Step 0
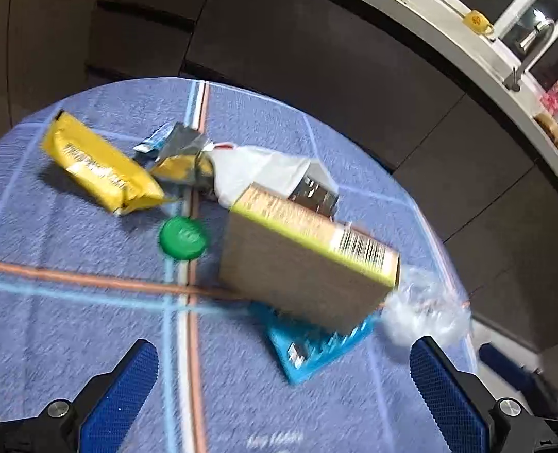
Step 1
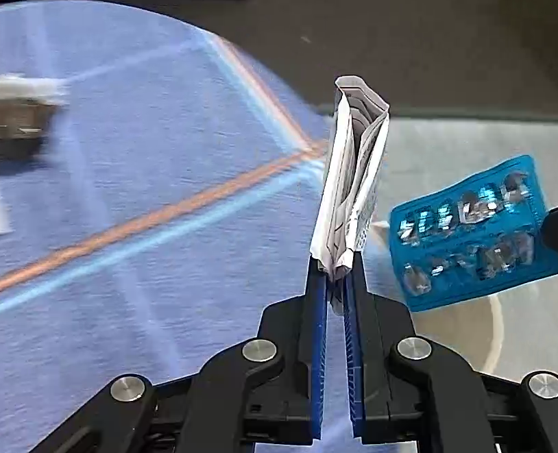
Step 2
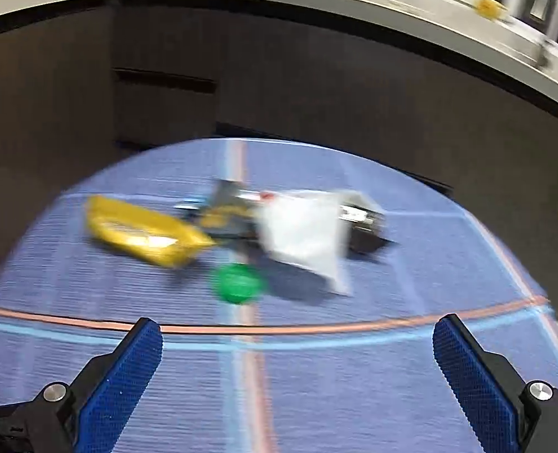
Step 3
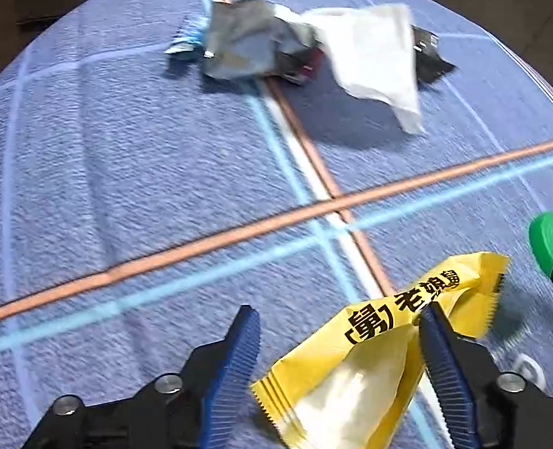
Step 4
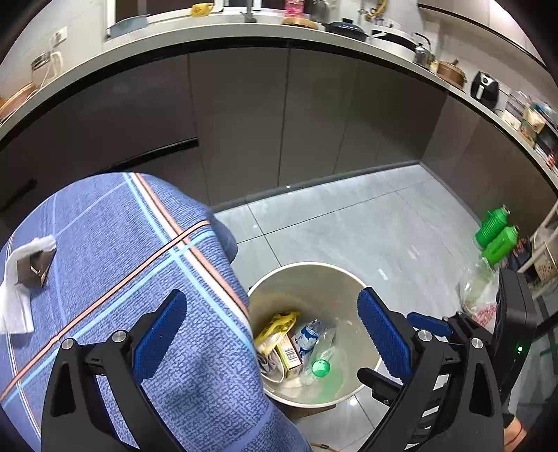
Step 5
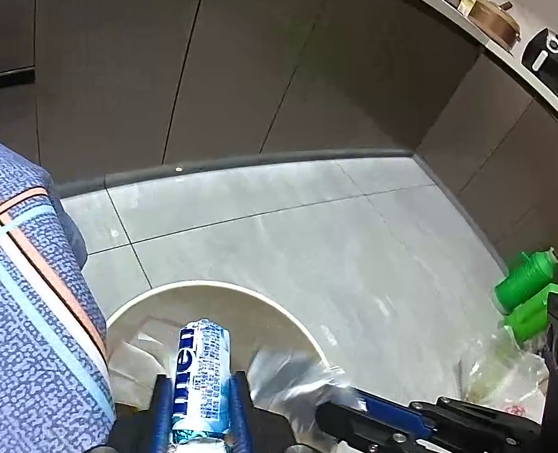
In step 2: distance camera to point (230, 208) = 28 cm
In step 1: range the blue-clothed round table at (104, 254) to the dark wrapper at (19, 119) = 11 cm
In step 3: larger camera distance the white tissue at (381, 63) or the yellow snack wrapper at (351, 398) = the white tissue
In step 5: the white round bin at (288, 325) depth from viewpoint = 30 cm
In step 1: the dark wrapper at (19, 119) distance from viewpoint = 23 cm
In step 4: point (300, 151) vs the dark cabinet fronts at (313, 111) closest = the dark cabinet fronts at (313, 111)
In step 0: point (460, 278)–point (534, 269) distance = 34 cm
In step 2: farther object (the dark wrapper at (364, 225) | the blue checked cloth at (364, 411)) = the dark wrapper
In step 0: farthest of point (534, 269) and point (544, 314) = point (544, 314)
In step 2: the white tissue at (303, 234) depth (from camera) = 26 cm
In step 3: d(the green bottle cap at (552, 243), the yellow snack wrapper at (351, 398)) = 11 cm
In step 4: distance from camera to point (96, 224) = 20 cm
